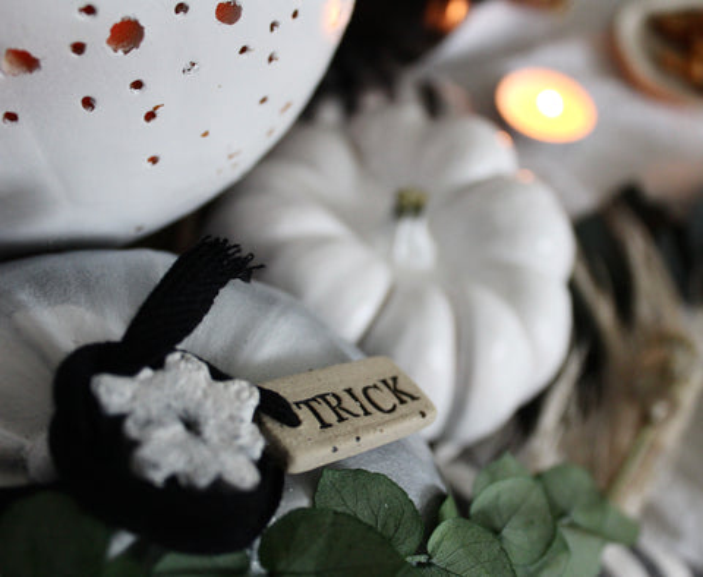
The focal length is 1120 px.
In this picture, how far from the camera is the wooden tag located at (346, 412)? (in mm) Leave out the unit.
204
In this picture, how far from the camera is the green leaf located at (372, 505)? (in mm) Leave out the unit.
194
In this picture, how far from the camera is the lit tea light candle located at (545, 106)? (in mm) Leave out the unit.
445
